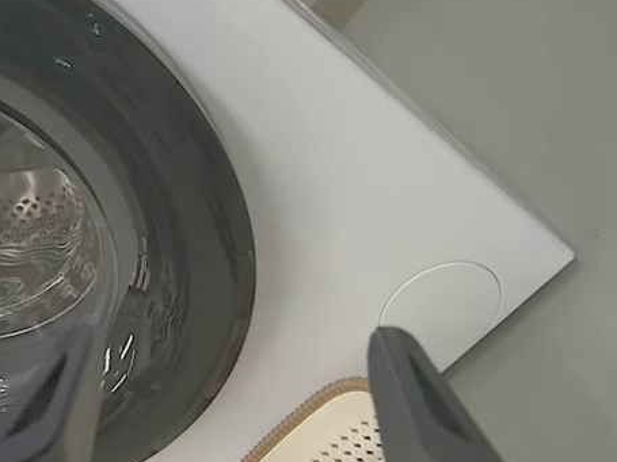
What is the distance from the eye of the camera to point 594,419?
1.697ft

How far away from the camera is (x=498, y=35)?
0.822m

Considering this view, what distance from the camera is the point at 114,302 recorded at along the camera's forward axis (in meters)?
0.477

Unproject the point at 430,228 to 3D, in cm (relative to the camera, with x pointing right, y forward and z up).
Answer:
(8.9, 52.0, 0.2)

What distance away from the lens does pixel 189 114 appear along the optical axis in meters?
0.368

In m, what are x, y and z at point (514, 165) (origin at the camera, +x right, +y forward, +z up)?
(0.200, 0.698, 0.064)

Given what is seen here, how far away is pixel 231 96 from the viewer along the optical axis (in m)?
0.421

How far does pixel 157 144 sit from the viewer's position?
1.250 ft

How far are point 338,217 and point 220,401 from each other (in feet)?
0.639

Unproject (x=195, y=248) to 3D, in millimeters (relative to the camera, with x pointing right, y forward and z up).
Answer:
(-73, 430, -12)

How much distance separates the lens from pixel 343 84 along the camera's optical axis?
0.436 metres

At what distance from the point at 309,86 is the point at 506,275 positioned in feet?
0.799

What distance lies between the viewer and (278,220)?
0.480m

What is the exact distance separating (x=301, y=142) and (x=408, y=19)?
2.009 ft

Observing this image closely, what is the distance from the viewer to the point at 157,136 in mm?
378

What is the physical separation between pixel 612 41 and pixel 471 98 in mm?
158

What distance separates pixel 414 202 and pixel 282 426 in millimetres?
212

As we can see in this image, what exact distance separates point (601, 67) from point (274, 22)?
0.408 metres
